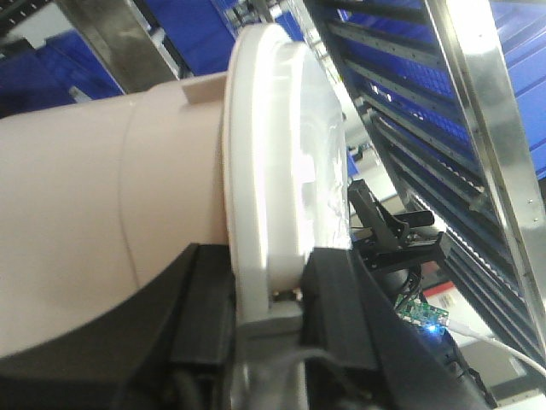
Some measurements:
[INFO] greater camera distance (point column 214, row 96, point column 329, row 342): point column 214, row 96
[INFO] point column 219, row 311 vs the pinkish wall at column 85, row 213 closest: point column 219, row 311
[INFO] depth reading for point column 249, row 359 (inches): 4.0
